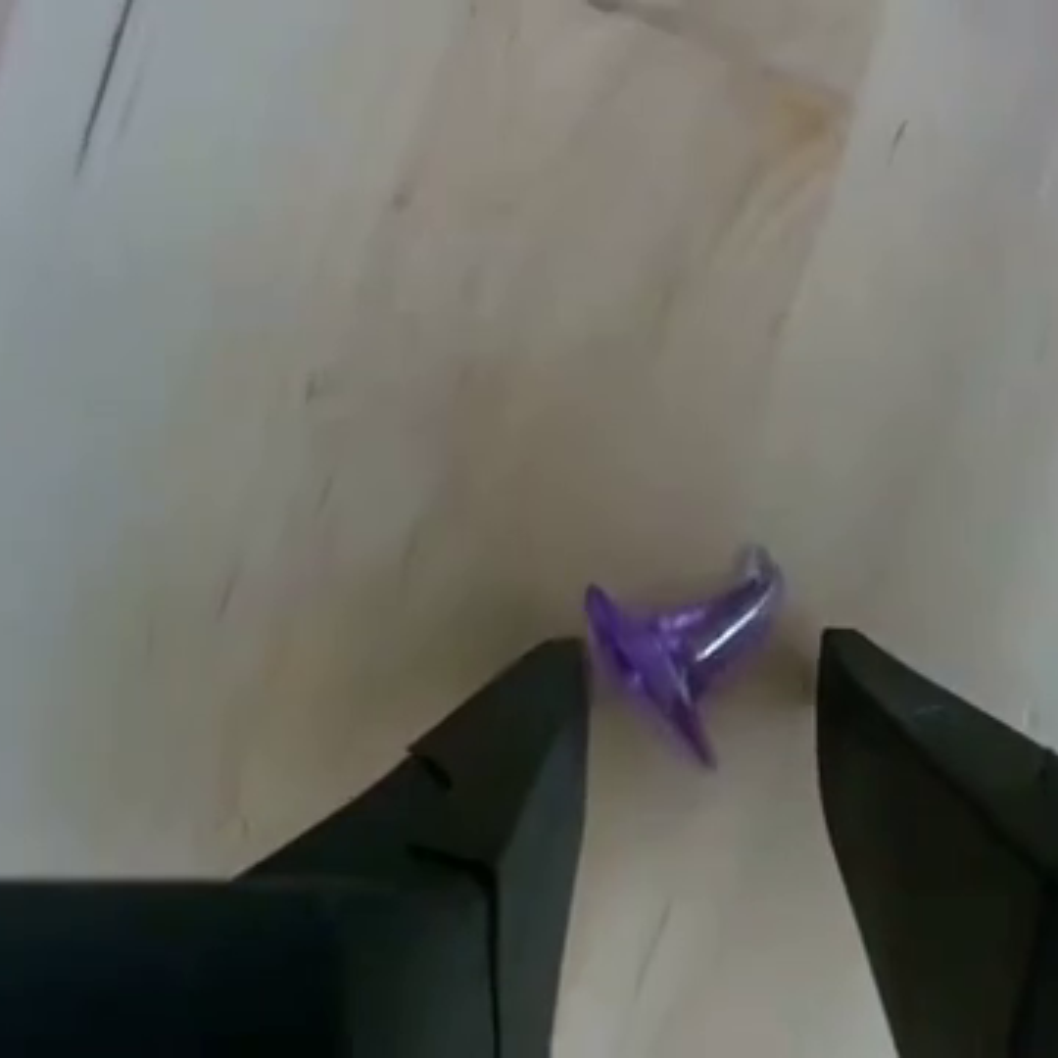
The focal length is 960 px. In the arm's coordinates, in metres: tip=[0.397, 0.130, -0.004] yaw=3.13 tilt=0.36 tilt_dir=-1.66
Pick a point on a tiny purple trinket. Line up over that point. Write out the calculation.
Tiny purple trinket: at (686, 648)
Spot straight below the gripper: (721, 687)
Gap right in the image: about -0.004 m
Gap up in the image: about 0.005 m
Image right, in the arm's axes = (cos(yaw), sin(yaw)) = (cos(3.13), sin(3.13)) = (-1.000, 0.012)
Image up, in the arm's axes = (-sin(yaw), cos(yaw)) = (-0.012, -1.000)
Move = gap right * image right + gap up * image up = -0.004 * (-1.000, 0.012) + 0.005 * (-0.012, -1.000) = (0.004, -0.005) m
Target = tip + move = (0.397, 0.130) + (0.004, -0.005) = (0.401, 0.125) m
Length of the move = sqrt(0.004^2 + (-0.005)^2) = 0.006 m
Already lined up (within 0.02 m)? 0.006 < 0.02, so yes
